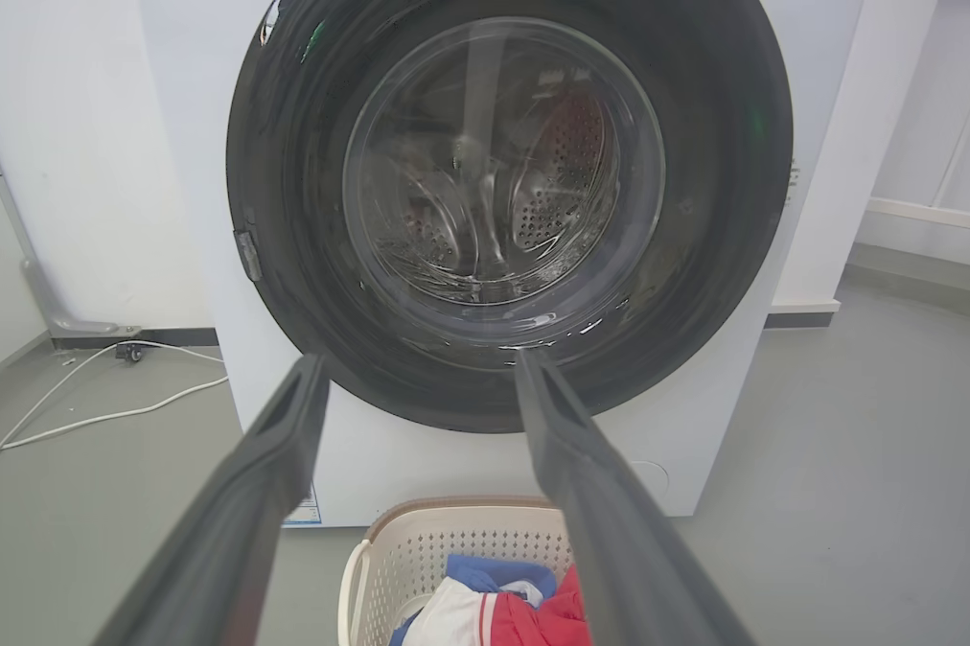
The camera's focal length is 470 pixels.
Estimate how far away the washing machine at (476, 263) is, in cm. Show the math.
Physical span ≈ 59.5 cm
Edges: (203, 263), (782, 263)
Apparent span = 782 - 203 = 579 px
Distance from the camera = focal length × physical span / apparent span = 470 × 59.5 / 579 = 48.3 cm
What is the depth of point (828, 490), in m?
0.741
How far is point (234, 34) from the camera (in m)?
0.379
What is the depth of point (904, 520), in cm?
68.0
